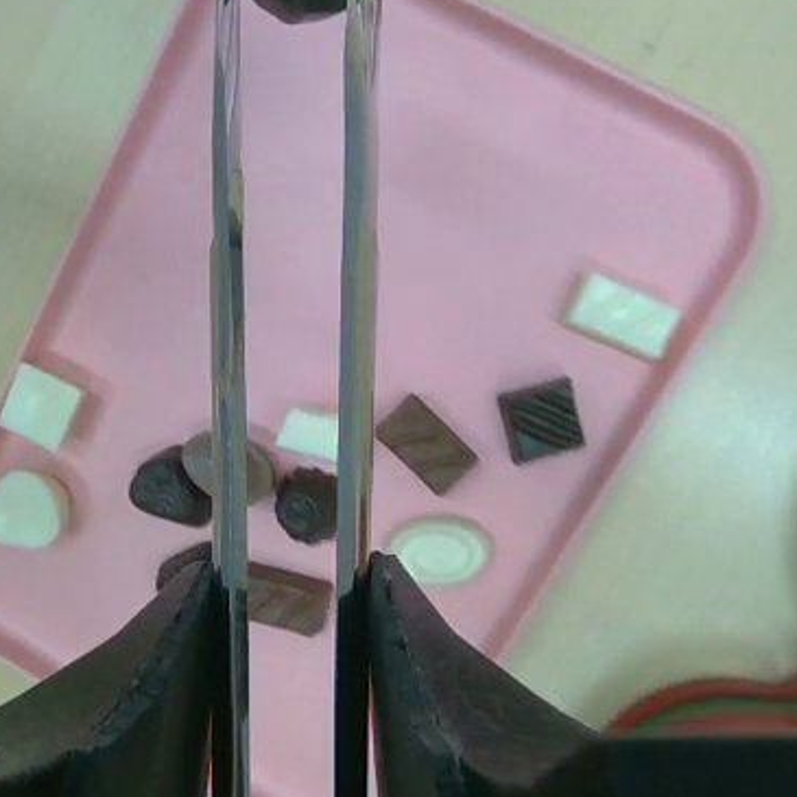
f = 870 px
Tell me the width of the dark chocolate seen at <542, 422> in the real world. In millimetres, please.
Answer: roughly 24 mm
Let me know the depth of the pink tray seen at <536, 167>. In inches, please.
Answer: roughly 11.8 in
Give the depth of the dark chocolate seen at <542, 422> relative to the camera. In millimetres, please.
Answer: roughly 296 mm
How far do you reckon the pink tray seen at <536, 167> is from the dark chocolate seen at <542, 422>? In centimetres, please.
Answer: roughly 8.9 cm
